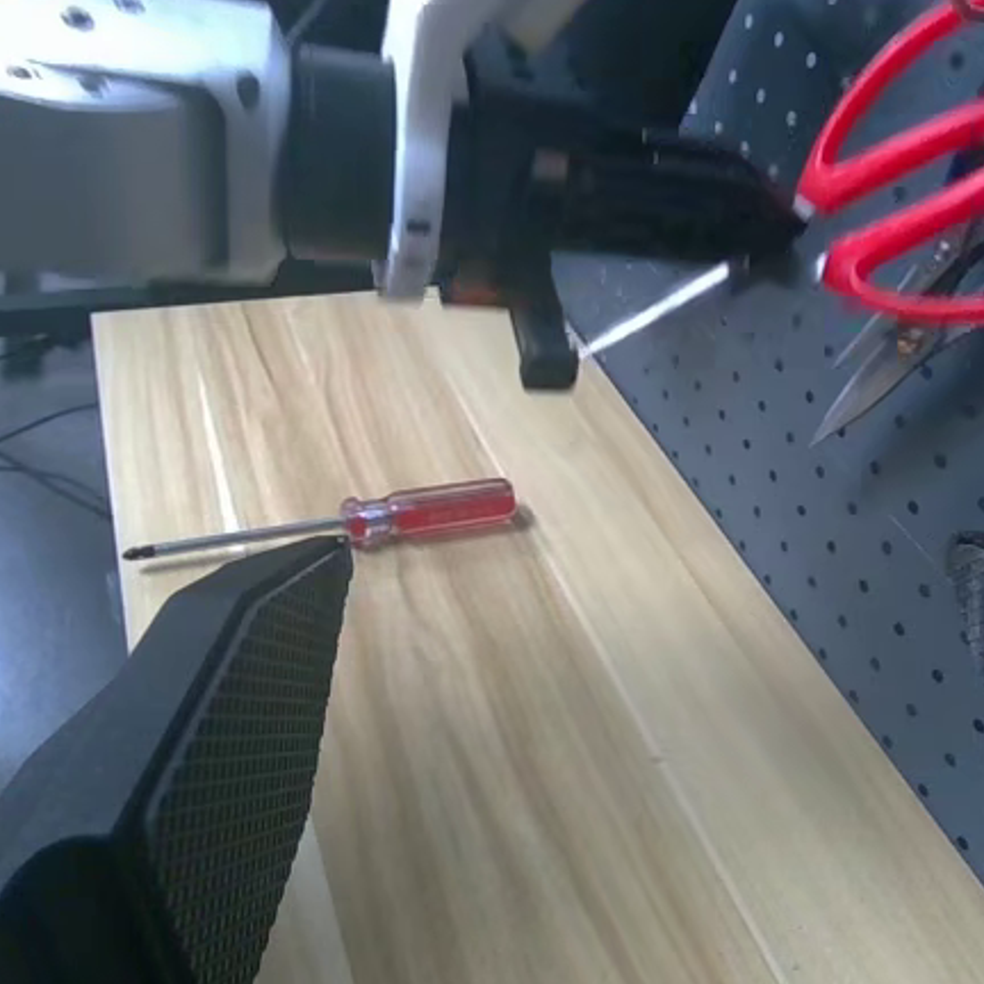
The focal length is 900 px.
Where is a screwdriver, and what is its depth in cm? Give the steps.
Location: (461, 506)
Edges: (123, 555), (516, 501)
Size in pixels = √((516 − 123)² + (555 − 501)²) = 397 px
Real size ≈ 18.9 cm
Distance = focal length × real size / size in pixels = 900 × 18.9 / 397 = 42.8 cm
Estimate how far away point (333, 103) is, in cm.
21.3
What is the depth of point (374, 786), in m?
0.356
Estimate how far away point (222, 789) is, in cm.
6.8
